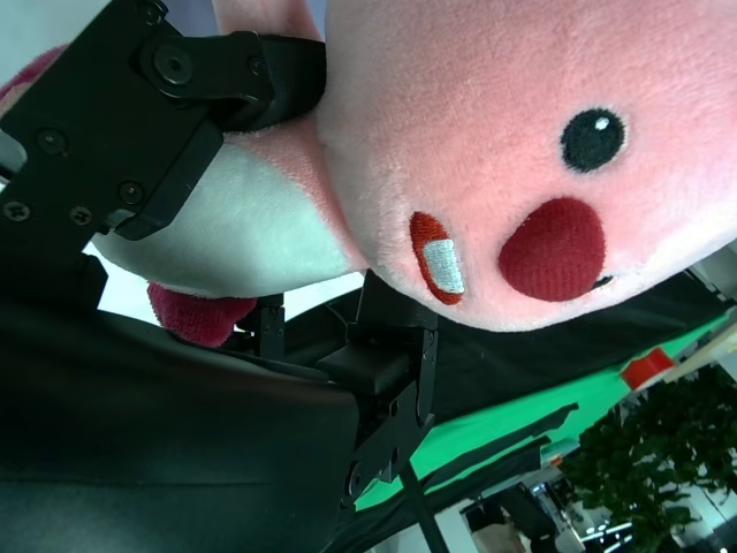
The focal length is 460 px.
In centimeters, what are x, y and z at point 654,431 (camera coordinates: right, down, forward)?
(227.0, 121.6, 360.3)

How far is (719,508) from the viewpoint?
3.408m

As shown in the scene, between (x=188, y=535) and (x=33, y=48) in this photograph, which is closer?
(x=188, y=535)

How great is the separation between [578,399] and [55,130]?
97.4 centimetres

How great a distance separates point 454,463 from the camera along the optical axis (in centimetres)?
87.7

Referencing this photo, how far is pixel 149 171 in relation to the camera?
0.070m

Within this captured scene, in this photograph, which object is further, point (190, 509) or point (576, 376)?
point (576, 376)

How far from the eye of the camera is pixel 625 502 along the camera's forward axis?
11.970 feet

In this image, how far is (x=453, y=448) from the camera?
0.782 metres

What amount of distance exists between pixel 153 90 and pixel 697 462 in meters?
4.339

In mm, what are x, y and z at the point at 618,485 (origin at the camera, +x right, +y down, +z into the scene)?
(2023, 1683, 3673)

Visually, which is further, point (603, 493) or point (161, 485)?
point (603, 493)

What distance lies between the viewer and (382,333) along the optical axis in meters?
0.135

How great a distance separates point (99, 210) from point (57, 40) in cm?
19.2

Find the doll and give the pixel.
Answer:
[518,151]

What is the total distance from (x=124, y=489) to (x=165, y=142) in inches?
1.96

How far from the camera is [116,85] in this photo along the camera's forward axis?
6.7cm

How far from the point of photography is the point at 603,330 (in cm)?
80.9
